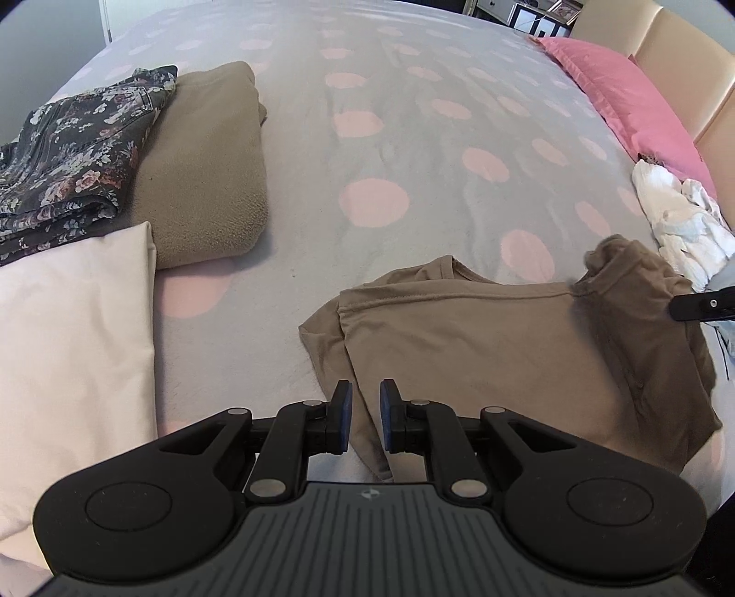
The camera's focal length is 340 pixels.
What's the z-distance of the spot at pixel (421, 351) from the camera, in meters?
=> roughly 0.256 m
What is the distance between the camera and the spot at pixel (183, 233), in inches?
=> roughly 9.4 in
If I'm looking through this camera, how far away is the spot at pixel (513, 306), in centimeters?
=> roughly 29.6 cm
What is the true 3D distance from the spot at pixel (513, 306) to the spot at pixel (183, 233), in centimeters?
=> roughly 29.2 cm
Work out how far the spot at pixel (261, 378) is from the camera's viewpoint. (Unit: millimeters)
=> roughly 241 mm
